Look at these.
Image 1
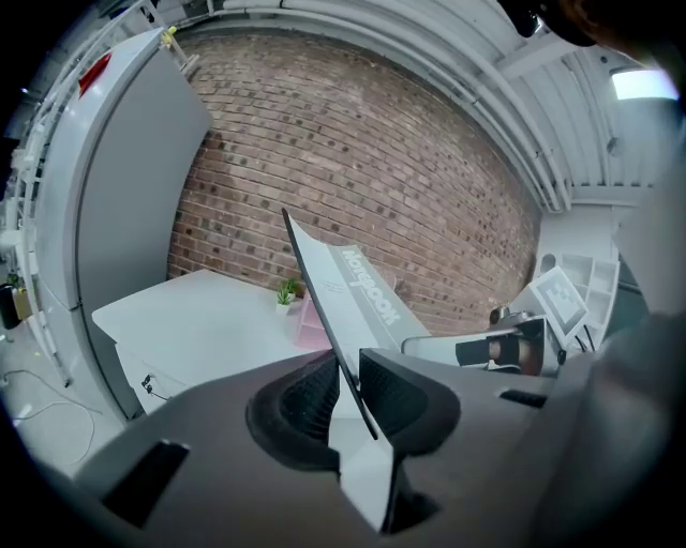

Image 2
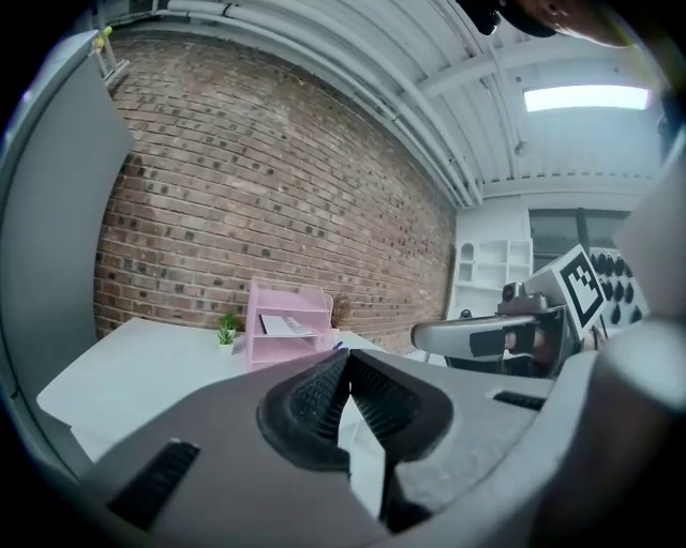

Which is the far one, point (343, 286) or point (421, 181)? point (421, 181)
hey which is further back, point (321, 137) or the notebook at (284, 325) point (321, 137)
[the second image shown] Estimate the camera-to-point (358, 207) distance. approx. 105.8 cm
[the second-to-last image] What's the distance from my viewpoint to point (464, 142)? approx. 85.5 cm
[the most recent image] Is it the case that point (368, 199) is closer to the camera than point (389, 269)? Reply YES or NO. YES
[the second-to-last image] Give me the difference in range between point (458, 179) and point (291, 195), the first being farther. approx. 19.2 cm
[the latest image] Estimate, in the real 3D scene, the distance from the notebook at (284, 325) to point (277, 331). approx. 5.4 cm
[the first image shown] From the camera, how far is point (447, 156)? approx. 84.5 cm
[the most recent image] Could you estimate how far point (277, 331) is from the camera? approx. 43.2 cm
